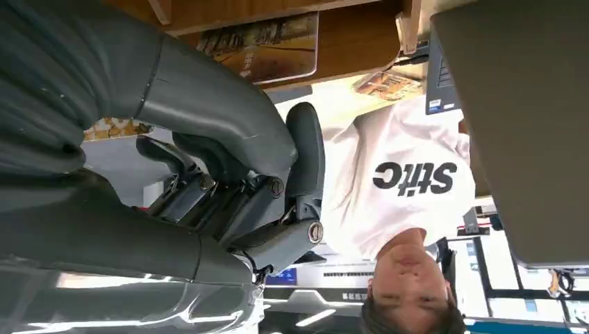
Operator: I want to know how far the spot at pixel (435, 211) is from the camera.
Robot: Approximately 0.636 m
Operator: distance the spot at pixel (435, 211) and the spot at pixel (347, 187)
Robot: Approximately 0.202 m
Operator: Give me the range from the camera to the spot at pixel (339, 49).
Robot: Approximately 0.143 m
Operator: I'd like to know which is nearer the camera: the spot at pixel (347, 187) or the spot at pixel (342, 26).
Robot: The spot at pixel (342, 26)
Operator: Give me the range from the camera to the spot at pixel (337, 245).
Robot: Approximately 0.652 m
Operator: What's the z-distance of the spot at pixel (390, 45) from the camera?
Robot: Approximately 0.138 m
